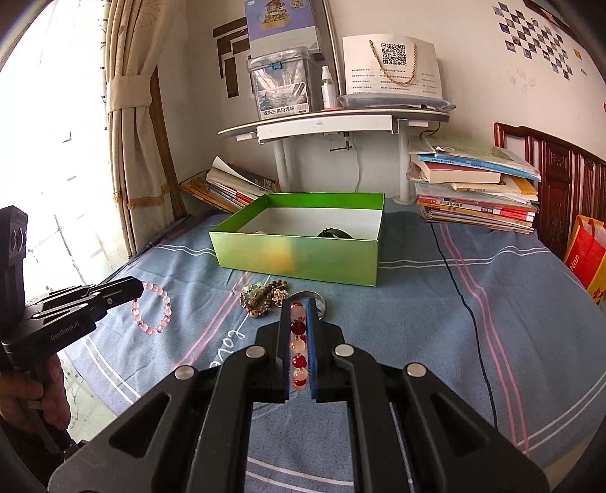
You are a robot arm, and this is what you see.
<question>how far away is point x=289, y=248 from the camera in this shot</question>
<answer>13.0 in</answer>
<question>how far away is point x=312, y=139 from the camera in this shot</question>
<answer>25.4 in</answer>
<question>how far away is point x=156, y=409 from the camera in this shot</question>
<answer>1.9 in</answer>
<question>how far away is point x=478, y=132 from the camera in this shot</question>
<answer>18.9 in</answer>
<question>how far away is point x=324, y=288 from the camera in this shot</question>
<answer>12.8 in</answer>
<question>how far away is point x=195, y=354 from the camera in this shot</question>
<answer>9.4 in</answer>
